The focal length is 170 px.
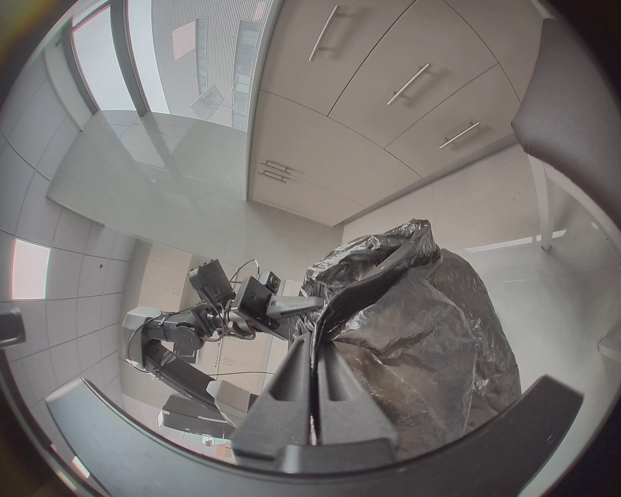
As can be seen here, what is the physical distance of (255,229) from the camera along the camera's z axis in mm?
1053

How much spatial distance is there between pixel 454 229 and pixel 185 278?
283.6 cm

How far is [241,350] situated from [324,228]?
212.6cm

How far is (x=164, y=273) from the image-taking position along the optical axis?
193.2cm

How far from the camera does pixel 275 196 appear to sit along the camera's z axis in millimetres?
980

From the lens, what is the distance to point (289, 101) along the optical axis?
393 millimetres

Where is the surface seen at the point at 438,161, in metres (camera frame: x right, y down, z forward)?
(0.454, -0.306, 0.465)

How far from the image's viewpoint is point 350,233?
119.8cm

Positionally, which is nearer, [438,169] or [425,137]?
[425,137]

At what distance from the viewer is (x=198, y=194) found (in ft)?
3.07

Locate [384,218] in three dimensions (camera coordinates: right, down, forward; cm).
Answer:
(42.5, -16.8, 90.0)

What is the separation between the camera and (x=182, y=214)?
886 millimetres

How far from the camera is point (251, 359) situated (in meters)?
2.11

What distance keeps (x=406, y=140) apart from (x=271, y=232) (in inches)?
35.32

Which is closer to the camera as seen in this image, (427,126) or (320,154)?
(427,126)

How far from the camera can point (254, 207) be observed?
107.2cm

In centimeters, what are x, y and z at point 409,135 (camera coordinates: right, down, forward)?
(30.7, -35.0, 41.2)

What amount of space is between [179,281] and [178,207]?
1700 millimetres

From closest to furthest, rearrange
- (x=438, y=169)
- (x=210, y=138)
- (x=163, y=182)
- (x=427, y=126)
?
(x=427, y=126) < (x=438, y=169) < (x=163, y=182) < (x=210, y=138)

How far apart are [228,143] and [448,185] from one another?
54.49 inches

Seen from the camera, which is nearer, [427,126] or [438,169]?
[427,126]

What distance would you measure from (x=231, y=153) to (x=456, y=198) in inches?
53.29

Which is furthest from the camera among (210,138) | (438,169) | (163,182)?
(210,138)
